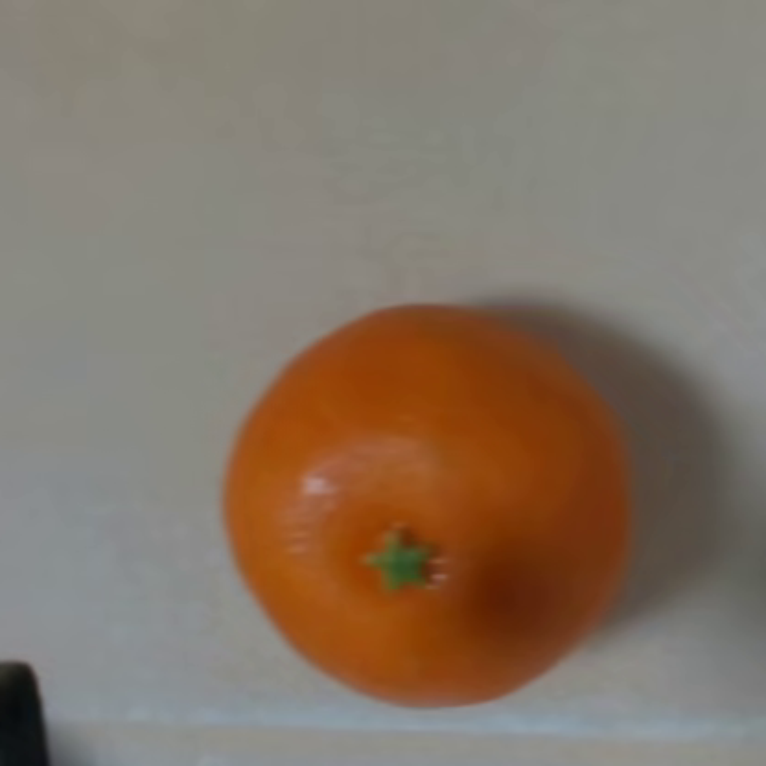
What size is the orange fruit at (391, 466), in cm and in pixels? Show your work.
True size ≈ 7.0 cm
Opposite edges: (290, 365), (571, 646)
Size in pixels = √((571 − 290)² + (646 − 365)²) = 397 px
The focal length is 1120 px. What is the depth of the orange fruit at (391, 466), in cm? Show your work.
Depth = focal length × true size / size in pixels = 1120 × 7.0 / 397 = 19.7 cm
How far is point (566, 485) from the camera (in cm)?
19.0
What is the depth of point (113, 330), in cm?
24.3
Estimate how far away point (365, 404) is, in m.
0.186
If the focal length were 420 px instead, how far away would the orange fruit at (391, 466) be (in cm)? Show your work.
Depth = focal length × true size / size in pixels = 420 × 7.0 / 397 = 7.4 cm
